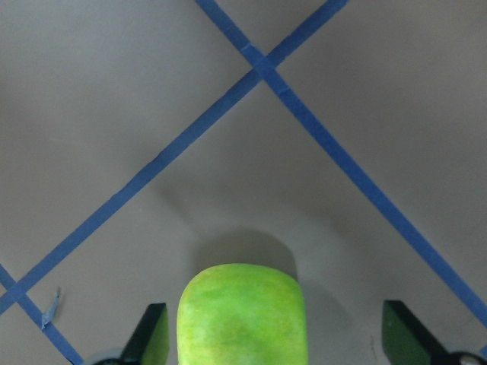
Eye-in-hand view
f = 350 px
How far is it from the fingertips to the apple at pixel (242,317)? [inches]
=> 1.6 in
